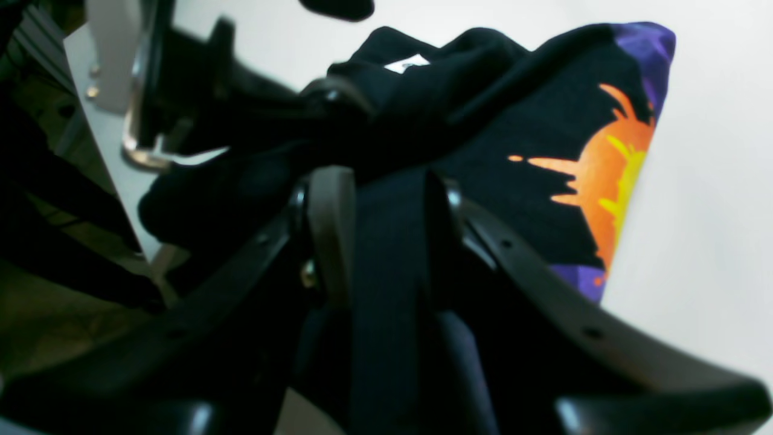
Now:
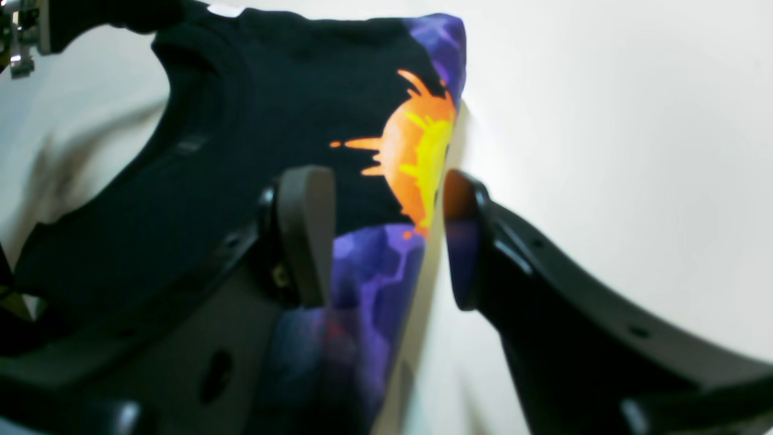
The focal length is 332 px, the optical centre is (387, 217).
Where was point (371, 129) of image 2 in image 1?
[564, 149]
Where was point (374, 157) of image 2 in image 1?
[569, 183]
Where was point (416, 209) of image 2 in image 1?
[609, 253]
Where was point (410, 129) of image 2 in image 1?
[612, 157]
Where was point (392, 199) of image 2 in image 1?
[587, 237]
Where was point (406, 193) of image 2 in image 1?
[603, 232]
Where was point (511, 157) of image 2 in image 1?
[686, 200]
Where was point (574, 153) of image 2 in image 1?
[767, 210]
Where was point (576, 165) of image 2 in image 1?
[769, 224]
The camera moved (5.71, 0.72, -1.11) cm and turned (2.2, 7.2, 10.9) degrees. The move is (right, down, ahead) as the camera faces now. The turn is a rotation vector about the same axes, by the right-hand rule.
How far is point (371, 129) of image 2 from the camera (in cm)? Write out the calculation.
In image 1: (564, 149)
Lens distortion: small
Corrected for the turn = (564, 149) rotated by (-2.2, -7.2, -10.9) degrees = (499, 139)
Parallax in x = 499 − 371 = 128 px
Pixels from centre = 499 − 387 = 112 px
Depth = (focal length × move right − pixels from centre × move ahead) / parallax = (332 × 5.71 − 112 × (-1.11)) / 128 = (1895.72 − (-124.32)) / 128 = 2020.04 / 128 = 15.8 cm
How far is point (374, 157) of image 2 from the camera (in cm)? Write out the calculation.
In image 1: (569, 183)
Lens distortion: small
Corrected for the turn = (569, 183) rotated by (-2.2, -7.2, -10.9) degrees = (510, 169)
Parallax in x = 510 − 374 = 136 px
Pixels from centre = 510 − 387 = 123 px
Depth = (focal length × move right − pixels from centre × move ahead) / parallax = (332 × 5.71 − 123 × (-1.11)) / 136 = (1895.72 − (-136.53)) / 136 = 2032.25 / 136 = 14.9 cm
